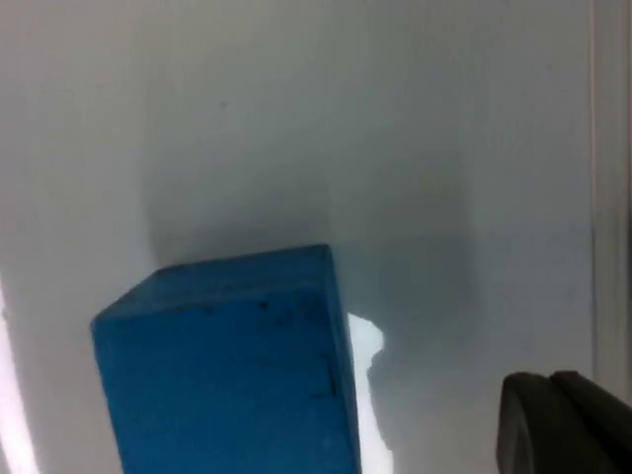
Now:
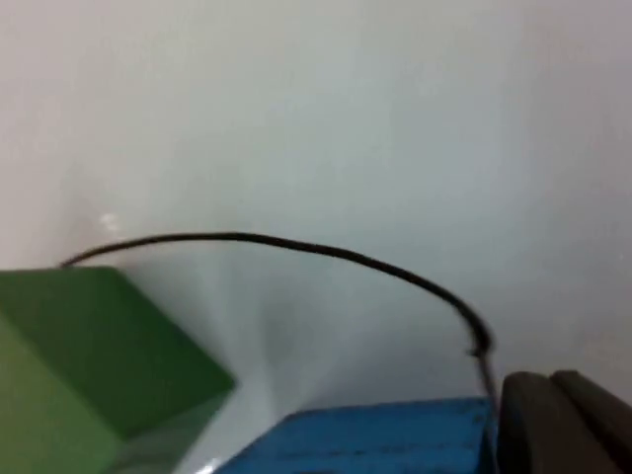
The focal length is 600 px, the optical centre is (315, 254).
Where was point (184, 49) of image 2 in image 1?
out of view
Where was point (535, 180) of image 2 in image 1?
out of view
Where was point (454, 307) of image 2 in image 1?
out of view
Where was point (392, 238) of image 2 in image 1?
out of view
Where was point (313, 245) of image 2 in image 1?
out of view
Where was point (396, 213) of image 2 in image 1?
out of view
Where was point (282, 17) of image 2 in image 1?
out of view
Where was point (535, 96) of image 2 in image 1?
out of view
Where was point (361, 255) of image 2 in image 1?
out of view
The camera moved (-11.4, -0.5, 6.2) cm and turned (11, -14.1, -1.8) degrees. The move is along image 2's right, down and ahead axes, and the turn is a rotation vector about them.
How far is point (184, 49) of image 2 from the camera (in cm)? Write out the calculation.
Same point in image 1: out of view, so can't triangulate
Depth by eye ≈ 16.4 cm
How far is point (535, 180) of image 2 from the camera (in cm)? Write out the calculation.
Same point in image 1: out of view, so can't triangulate
Depth by eye ≈ 13.5 cm
